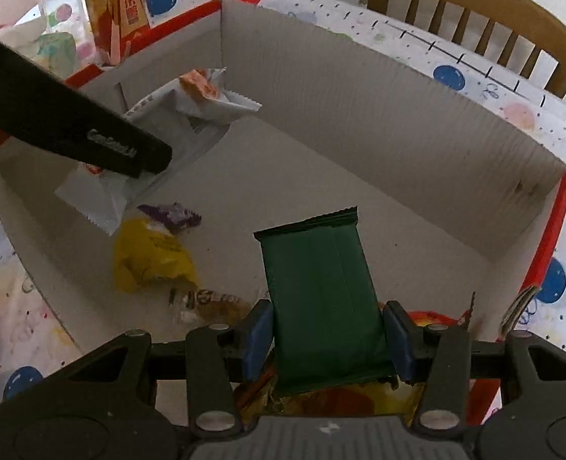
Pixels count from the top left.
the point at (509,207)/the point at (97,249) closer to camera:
the point at (509,207)
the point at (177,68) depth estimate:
262 millimeters
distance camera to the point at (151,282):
239 millimeters
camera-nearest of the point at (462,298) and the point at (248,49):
the point at (462,298)
